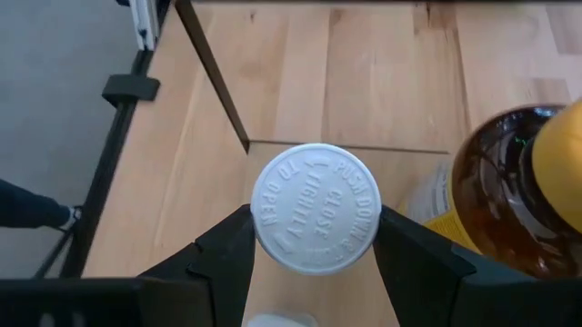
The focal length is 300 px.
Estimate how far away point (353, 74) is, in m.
0.308
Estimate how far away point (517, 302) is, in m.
0.047
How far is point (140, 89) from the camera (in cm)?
31.6
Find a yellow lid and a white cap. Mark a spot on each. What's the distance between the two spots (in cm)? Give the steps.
Yellow lid: at (556, 155), depth ≈ 8.1 cm
White cap: at (316, 203), depth ≈ 9.9 cm
Offset in the image plane ≈ 6.7 cm
Depth offset = 9.9 - 8.1 = 1.8 cm
Straight-line distance = √(offset in the image plane² + depth offset²) = √(6.7² + 1.8²) = 6.9 cm
